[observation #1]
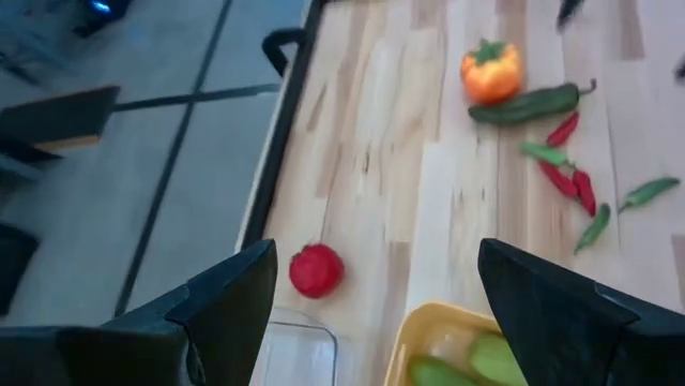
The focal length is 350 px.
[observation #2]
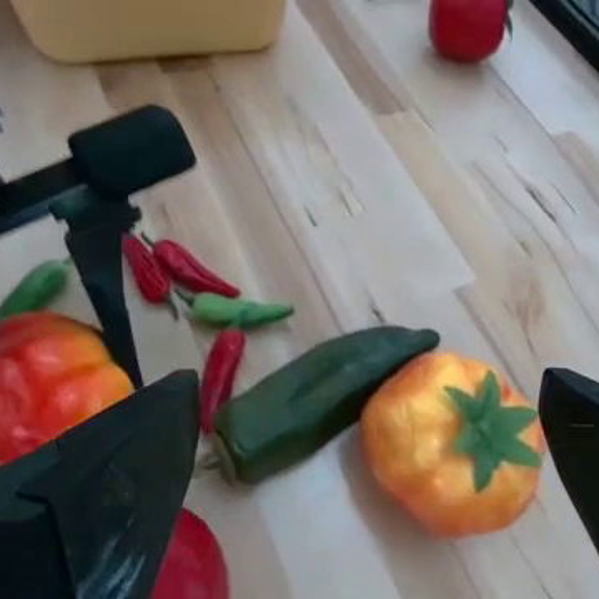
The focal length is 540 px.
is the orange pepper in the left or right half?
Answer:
left
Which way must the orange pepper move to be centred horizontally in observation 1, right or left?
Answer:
left
